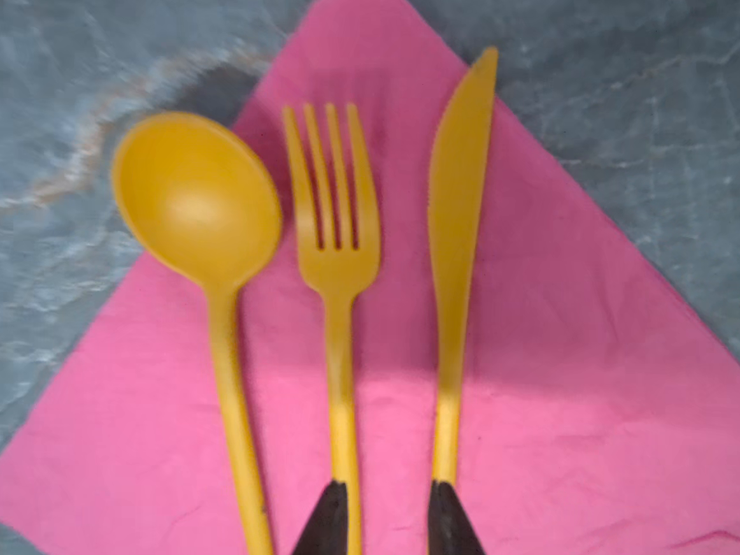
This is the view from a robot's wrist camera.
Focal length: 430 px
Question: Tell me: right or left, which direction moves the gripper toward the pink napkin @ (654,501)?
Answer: right

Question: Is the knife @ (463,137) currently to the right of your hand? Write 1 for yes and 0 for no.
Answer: 1

